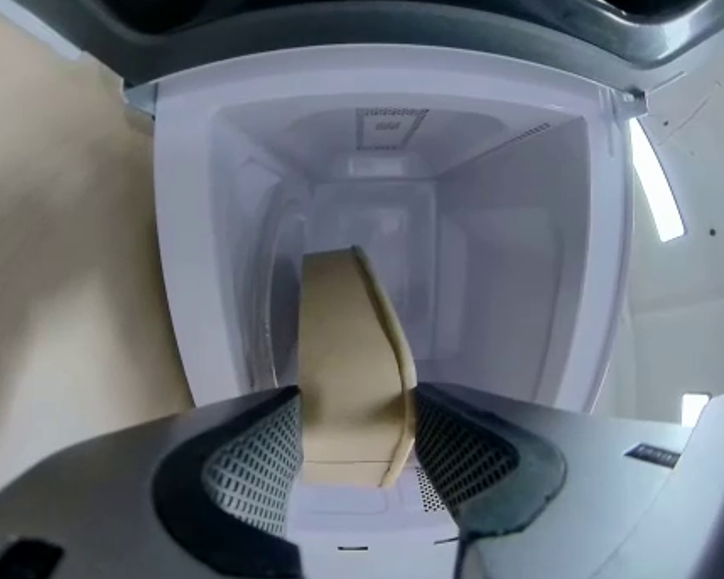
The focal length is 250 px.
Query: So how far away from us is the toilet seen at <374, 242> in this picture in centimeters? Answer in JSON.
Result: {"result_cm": null}
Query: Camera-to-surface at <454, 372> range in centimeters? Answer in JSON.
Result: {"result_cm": 30.6}
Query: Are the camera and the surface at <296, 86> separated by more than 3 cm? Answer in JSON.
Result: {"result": true}
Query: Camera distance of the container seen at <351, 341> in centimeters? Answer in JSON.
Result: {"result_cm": 10.9}
